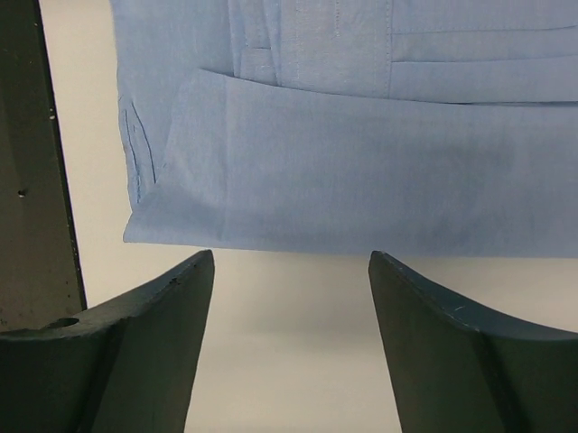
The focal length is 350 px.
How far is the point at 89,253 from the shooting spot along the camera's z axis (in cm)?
24.5

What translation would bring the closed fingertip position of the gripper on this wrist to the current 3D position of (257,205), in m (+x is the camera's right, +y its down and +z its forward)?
(-0.021, -0.022, 0.079)

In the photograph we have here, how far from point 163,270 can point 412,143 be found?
180 millimetres

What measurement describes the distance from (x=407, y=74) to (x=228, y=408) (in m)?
0.250

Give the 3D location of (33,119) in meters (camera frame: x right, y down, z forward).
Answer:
(-0.172, -0.062, 0.236)

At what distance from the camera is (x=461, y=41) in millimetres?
195

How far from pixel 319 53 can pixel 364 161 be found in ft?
0.227

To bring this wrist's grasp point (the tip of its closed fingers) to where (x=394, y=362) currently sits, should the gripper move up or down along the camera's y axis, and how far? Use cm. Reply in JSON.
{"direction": "down", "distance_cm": 3.3}

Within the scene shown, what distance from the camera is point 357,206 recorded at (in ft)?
0.724

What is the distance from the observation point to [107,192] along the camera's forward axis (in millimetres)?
238

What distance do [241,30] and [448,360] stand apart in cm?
20.9

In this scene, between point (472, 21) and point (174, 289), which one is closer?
point (174, 289)

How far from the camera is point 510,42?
19.1cm

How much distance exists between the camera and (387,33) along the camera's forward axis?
0.668 feet

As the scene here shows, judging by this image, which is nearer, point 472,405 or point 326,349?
point 472,405

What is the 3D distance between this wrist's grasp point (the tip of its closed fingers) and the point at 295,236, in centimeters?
7.8

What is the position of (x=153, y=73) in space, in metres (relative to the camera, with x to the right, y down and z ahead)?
(-0.088, -0.088, 0.225)

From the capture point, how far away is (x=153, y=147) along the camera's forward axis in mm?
232

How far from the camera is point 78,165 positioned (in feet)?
0.782

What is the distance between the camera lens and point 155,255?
0.241 m

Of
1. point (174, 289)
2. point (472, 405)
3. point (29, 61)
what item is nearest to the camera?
point (472, 405)

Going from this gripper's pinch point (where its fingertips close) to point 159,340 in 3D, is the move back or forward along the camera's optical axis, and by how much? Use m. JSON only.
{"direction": "back", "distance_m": 0.056}

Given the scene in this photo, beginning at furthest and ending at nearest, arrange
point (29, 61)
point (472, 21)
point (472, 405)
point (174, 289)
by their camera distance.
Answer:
point (29, 61)
point (472, 21)
point (174, 289)
point (472, 405)

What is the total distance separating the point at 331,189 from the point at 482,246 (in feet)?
0.315

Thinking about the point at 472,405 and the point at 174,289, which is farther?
the point at 174,289

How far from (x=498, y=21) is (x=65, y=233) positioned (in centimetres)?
29.7

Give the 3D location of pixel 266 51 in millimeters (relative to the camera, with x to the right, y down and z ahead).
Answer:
(-15, -97, 215)
